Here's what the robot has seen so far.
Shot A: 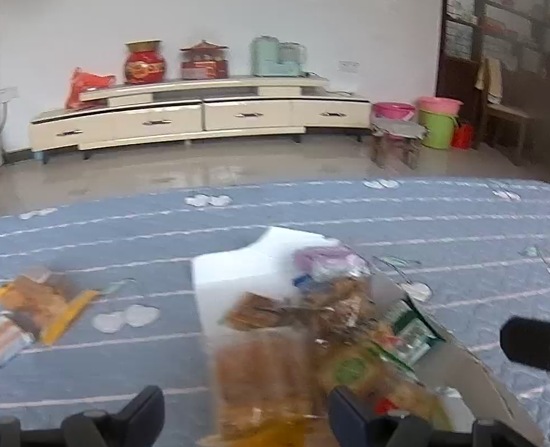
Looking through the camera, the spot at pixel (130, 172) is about 2.28 metres away.
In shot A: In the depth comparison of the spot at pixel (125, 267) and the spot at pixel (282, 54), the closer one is the spot at pixel (125, 267).
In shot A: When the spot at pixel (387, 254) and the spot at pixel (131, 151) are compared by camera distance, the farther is the spot at pixel (131, 151).
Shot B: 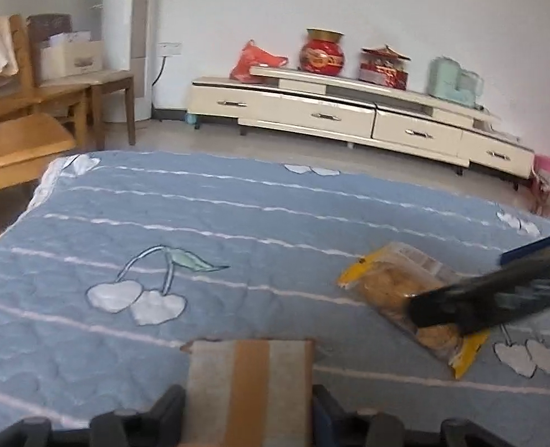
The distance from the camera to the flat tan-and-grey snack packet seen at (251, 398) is 0.12 metres.
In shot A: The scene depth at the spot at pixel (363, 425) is 0.09 metres.
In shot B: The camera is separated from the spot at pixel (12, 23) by 1.45 metres.
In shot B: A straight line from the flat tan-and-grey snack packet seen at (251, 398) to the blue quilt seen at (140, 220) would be 0.23 metres long.
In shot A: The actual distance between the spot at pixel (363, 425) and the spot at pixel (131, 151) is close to 2.74 metres.
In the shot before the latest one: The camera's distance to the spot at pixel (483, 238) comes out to 0.53 metres.
